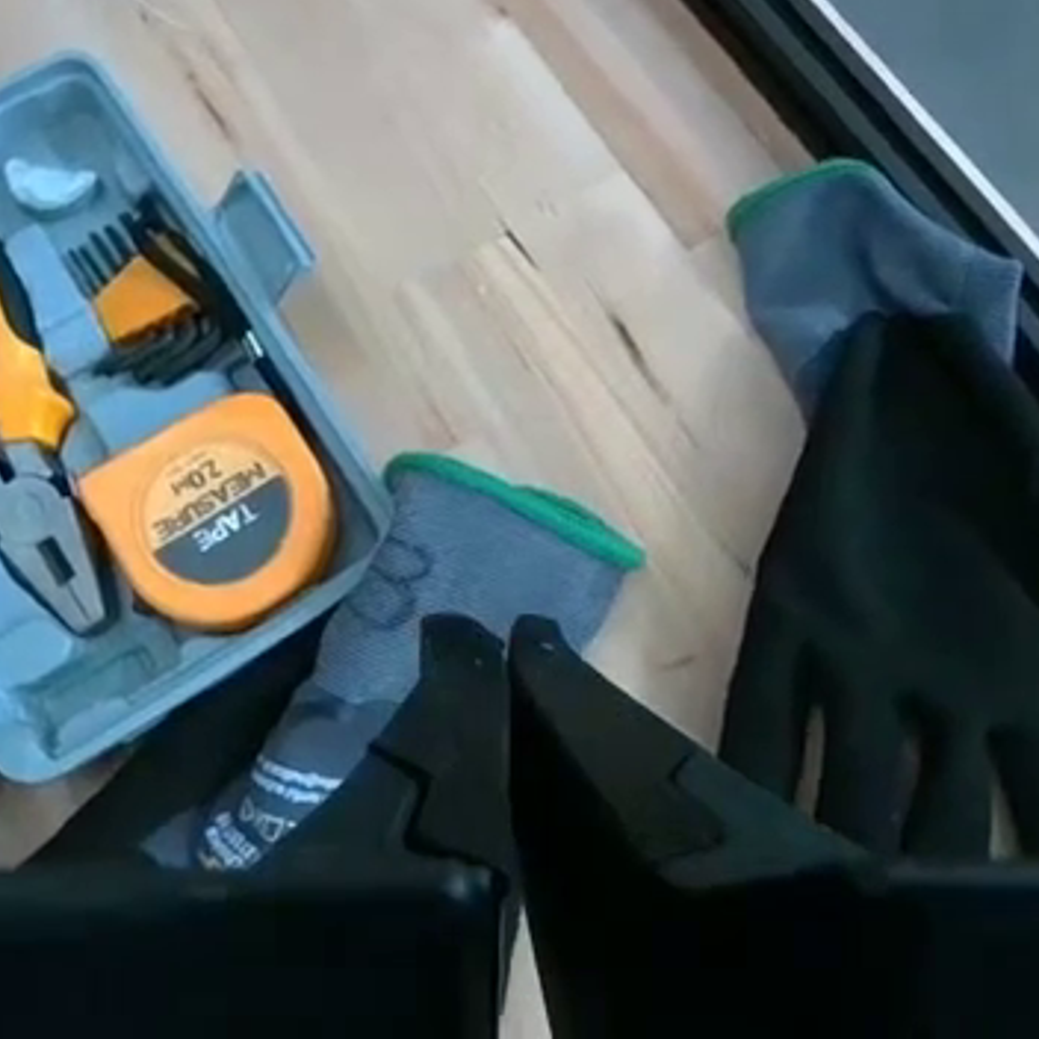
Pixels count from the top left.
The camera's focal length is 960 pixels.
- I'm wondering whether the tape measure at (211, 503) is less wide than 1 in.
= No
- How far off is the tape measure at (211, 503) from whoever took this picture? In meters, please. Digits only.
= 0.253
